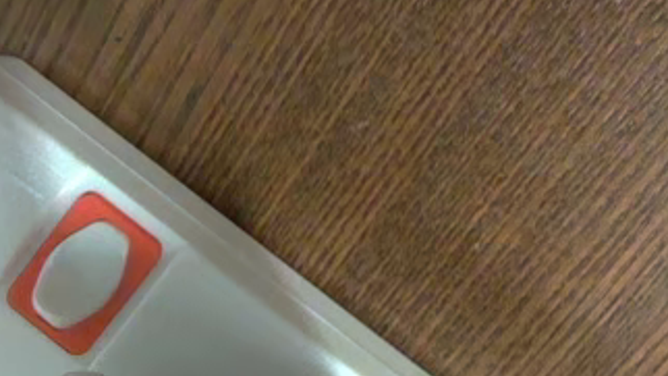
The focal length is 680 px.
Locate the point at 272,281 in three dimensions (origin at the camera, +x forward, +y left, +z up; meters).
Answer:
(0.107, 0.010, -0.015)

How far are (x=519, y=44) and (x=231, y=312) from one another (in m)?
0.06

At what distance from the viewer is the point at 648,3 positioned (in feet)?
0.33

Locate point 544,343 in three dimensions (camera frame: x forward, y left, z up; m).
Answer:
(0.113, -0.036, -0.027)

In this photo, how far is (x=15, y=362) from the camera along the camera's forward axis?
0.351 feet

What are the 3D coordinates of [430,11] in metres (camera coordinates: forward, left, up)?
(0.109, -0.016, 0.028)

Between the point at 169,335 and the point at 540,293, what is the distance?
0.06m

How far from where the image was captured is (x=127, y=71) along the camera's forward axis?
12.3cm

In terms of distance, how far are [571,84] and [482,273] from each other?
34 millimetres

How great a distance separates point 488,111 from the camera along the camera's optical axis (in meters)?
0.11

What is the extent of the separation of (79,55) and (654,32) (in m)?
0.10

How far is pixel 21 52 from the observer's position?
0.13 m

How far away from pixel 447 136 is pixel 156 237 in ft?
0.16

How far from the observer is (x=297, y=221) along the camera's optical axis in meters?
0.12

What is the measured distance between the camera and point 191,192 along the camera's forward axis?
119 millimetres

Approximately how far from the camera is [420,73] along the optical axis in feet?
0.36

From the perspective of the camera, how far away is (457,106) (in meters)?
0.11

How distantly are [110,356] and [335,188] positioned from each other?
0.04 metres
